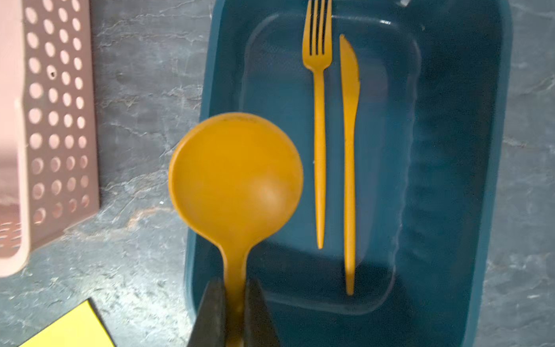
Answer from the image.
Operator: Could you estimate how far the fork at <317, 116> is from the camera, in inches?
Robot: 8.5 inches
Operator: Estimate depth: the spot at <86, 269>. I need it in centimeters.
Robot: 22.4 centimeters
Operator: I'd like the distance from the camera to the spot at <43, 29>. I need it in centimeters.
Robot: 14.5 centimeters
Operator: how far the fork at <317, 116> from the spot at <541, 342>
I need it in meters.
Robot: 0.232 meters
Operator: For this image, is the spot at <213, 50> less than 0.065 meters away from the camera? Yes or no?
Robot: no
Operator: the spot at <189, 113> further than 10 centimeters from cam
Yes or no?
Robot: yes
